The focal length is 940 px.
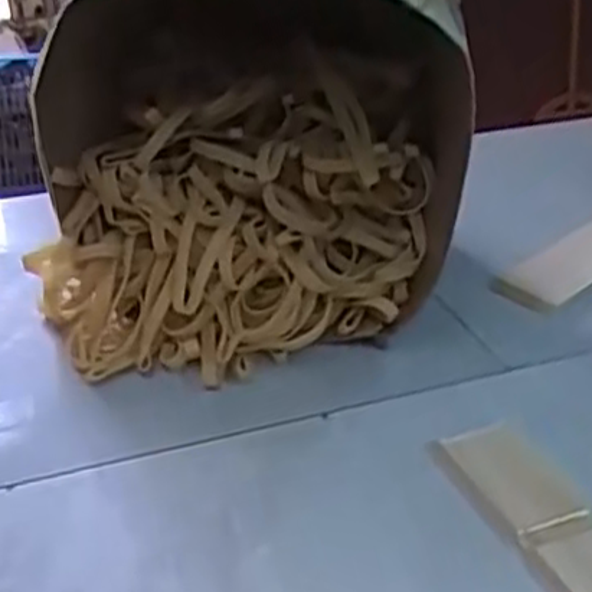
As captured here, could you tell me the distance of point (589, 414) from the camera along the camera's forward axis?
65.0 cm

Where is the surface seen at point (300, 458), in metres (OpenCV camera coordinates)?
(0.003, 0.105, 0.607)

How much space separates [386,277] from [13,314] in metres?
0.30

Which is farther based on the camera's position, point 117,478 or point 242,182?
point 242,182

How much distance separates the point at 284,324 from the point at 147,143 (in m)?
0.17

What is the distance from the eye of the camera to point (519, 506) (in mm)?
562

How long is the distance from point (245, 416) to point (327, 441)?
0.06 m

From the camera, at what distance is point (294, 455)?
60.9cm

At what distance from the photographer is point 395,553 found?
53.3cm

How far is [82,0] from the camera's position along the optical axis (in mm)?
635

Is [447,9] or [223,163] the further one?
[223,163]

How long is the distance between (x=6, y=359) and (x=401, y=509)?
0.31 metres

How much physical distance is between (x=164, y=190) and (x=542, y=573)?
377mm

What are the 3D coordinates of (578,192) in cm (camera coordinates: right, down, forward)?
(33.5, -12.4, 112.8)

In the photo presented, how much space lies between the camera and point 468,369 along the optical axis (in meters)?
0.68

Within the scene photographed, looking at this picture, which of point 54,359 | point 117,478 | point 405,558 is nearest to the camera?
point 405,558

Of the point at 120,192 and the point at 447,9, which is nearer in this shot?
the point at 447,9

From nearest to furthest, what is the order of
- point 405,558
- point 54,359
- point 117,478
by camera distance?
point 405,558
point 117,478
point 54,359

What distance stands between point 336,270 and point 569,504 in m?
0.25

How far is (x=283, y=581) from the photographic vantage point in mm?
523

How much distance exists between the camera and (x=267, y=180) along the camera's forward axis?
26.71 inches

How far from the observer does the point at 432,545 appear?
21.23 inches

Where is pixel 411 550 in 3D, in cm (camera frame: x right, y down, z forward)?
(6.5, 14.4, 53.5)
